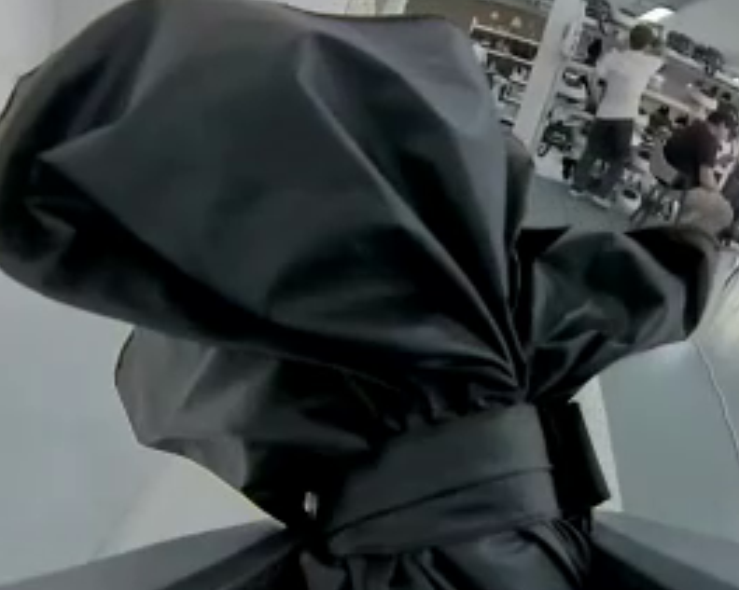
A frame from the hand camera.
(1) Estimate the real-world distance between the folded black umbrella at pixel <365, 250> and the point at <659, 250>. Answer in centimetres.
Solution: Close to 7.5 centimetres.
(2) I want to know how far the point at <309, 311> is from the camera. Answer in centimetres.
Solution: Around 8.8 centimetres.
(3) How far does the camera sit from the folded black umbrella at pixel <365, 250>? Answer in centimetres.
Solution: It's about 8.6 centimetres away.
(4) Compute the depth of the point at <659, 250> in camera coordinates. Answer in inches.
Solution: It's roughly 3.6 inches from the lens.
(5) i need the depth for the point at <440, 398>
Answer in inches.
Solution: Maybe 3.5 inches.
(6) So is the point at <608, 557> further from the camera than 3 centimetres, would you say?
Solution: yes
